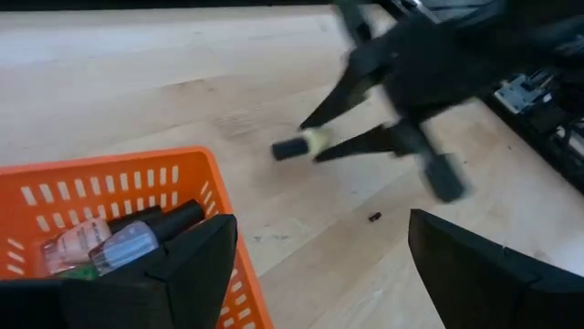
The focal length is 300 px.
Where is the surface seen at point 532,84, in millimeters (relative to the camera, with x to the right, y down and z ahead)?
(459, -160, 563)

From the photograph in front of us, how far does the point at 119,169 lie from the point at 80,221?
0.148 feet

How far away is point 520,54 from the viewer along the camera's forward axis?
177 mm

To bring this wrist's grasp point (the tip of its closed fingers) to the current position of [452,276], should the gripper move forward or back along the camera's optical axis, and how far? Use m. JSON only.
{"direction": "back", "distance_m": 0.029}

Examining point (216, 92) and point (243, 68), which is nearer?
point (216, 92)

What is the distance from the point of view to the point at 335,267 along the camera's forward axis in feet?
0.77

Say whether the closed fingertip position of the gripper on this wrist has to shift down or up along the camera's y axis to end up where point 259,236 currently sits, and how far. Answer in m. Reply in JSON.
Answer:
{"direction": "down", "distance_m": 0.033}

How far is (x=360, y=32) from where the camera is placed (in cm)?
23.6

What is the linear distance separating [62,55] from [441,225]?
31.0 cm

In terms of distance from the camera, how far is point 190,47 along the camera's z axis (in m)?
0.31

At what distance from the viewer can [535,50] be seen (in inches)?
6.85

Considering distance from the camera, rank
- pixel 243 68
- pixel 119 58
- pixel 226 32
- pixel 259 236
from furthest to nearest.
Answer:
pixel 226 32 → pixel 243 68 → pixel 119 58 → pixel 259 236

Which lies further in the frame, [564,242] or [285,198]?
[564,242]

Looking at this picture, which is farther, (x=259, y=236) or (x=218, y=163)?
(x=218, y=163)

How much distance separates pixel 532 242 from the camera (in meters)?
0.34

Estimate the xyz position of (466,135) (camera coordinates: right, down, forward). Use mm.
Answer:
(251, -46, 428)

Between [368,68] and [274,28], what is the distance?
0.717 ft

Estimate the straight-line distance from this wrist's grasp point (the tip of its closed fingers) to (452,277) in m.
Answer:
0.04

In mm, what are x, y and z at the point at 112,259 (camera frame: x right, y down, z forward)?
(-96, 48, 154)

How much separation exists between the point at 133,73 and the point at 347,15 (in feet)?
0.64

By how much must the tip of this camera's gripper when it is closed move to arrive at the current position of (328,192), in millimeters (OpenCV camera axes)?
(21, 4, 164)

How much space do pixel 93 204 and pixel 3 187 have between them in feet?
0.13

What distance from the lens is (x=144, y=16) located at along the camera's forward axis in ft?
1.03

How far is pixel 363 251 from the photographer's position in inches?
9.91

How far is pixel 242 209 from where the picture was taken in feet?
0.76

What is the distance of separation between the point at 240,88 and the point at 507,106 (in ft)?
1.49

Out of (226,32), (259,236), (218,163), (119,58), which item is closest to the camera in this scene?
(259,236)
